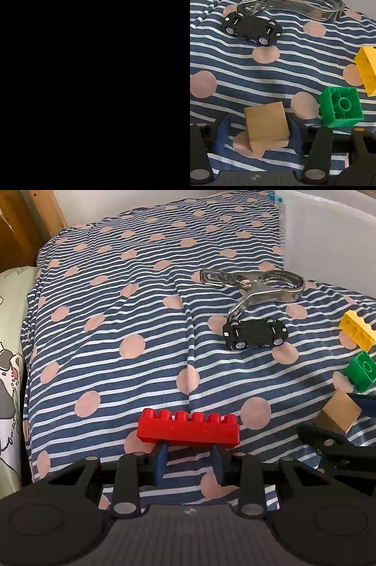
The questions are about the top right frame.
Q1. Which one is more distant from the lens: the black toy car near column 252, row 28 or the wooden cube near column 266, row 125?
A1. The black toy car, by depth.

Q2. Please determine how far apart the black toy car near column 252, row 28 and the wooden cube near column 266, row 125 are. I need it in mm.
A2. Roughly 107 millimeters.

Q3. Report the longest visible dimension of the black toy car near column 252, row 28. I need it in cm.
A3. My estimate is 6.4 centimeters.

